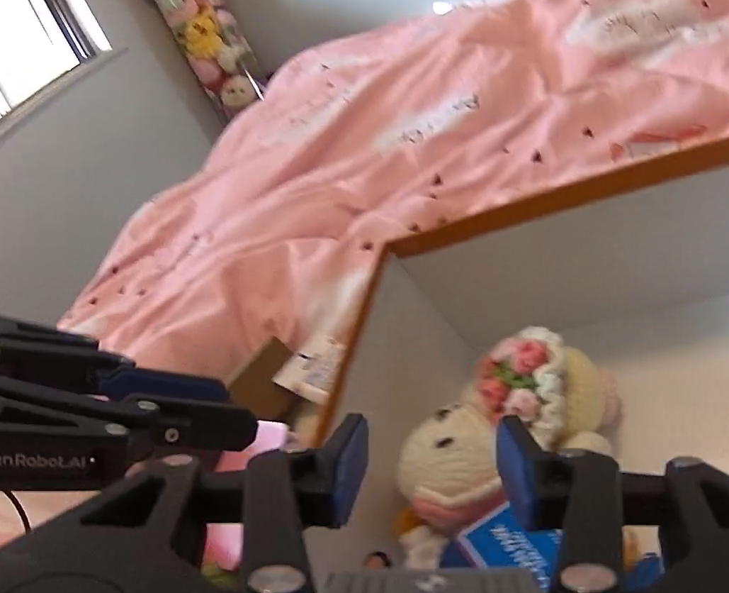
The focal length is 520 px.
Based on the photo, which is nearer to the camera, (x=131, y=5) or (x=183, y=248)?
(x=183, y=248)

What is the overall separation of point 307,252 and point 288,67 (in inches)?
37.82

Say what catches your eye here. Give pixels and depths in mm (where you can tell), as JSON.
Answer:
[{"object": "rumpled pink duvet", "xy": [513, 108]}, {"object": "flower hat", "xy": [528, 377], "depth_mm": 249}]

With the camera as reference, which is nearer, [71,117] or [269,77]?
[71,117]

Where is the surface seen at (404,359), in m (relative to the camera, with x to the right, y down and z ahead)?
(0.024, 0.038, 0.319)

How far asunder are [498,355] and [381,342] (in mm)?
68

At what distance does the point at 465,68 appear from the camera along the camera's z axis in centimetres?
69.5

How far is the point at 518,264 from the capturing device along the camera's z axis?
1.002ft

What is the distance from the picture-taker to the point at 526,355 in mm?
249

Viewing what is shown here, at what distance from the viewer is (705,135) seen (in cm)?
42.3

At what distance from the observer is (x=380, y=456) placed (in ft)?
0.92

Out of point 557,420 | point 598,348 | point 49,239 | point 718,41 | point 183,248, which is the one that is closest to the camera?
point 557,420

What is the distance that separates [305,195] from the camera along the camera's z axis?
1.978 ft

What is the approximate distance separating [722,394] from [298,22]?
229.7 centimetres

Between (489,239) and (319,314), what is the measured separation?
0.18 meters

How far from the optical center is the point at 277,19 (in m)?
2.11

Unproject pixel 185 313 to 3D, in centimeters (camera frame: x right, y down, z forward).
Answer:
(-16.4, 1.5, 46.9)

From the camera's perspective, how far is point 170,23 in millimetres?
1974
